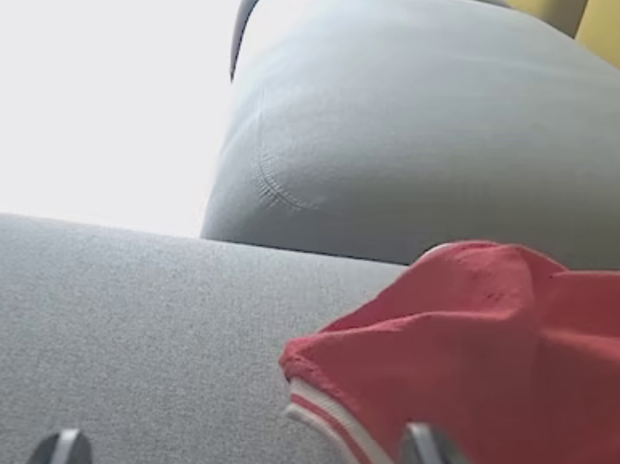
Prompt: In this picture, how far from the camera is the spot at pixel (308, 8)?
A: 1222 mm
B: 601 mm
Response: A: 1222 mm

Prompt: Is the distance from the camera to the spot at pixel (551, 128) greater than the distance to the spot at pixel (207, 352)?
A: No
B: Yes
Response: B: Yes

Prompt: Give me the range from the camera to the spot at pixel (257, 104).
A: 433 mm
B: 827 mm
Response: B: 827 mm

